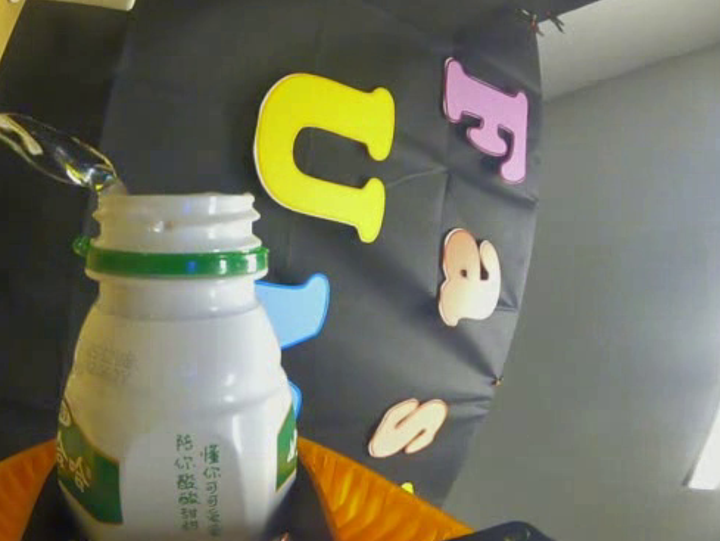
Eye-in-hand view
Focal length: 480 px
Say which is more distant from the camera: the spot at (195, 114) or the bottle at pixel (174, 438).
The spot at (195, 114).

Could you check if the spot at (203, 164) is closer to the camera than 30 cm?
No.

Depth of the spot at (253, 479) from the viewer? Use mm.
95 mm.

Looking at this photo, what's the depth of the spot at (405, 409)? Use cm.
107.3 cm.

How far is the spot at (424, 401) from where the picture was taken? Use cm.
110.9 cm.

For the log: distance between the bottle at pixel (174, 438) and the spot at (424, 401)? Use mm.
1088 mm.

